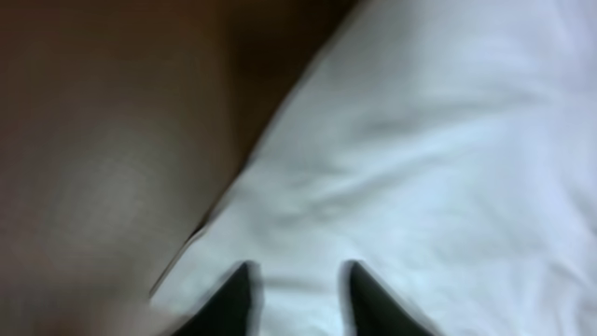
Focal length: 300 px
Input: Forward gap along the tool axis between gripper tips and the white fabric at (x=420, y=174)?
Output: Estimated 5 in.
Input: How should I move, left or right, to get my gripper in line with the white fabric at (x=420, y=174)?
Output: Pretty sure it's right.
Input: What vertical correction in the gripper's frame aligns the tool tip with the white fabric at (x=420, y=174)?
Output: Move the gripper 1 in down.
